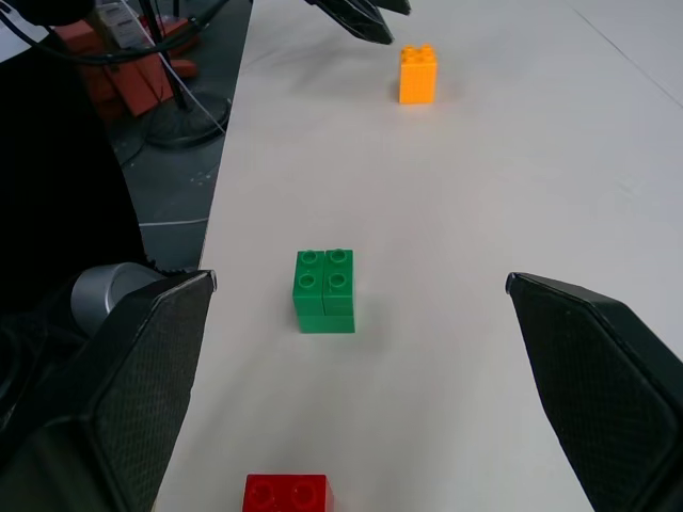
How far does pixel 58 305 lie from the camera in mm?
376

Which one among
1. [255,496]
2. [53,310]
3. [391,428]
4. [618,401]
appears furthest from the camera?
[53,310]

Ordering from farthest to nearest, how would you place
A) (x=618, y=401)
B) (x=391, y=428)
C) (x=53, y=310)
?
(x=53, y=310) > (x=391, y=428) > (x=618, y=401)

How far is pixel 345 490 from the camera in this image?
7.23 inches

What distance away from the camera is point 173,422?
75 millimetres

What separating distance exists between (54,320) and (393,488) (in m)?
0.318

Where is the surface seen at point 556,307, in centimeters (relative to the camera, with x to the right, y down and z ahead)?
(4.2, 1.0, 8.0)

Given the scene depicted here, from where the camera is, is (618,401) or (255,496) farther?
(255,496)

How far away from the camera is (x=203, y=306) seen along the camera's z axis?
0.094 m

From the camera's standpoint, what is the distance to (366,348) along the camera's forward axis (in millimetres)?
231

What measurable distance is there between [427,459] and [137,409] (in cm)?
16.1

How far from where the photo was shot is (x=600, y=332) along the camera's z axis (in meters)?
0.067

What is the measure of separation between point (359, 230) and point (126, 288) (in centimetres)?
25.2

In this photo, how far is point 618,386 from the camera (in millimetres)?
63

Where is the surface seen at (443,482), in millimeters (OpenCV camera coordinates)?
(47, 99, 182)

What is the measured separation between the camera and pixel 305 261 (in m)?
0.220

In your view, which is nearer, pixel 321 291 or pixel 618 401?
pixel 618 401

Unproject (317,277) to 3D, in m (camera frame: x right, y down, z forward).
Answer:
(-0.009, 0.012, 0.218)

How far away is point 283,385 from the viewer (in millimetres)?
220

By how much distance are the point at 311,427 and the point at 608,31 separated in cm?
54.1

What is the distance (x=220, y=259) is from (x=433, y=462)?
0.591ft

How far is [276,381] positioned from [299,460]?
0.043 m
